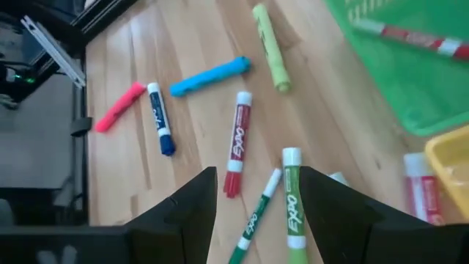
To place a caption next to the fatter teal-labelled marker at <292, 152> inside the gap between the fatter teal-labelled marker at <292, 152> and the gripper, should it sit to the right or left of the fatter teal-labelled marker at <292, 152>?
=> left
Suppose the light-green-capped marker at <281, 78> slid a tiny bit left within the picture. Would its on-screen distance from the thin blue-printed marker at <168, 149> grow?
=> no
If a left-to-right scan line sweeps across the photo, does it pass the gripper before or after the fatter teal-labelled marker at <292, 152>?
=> before
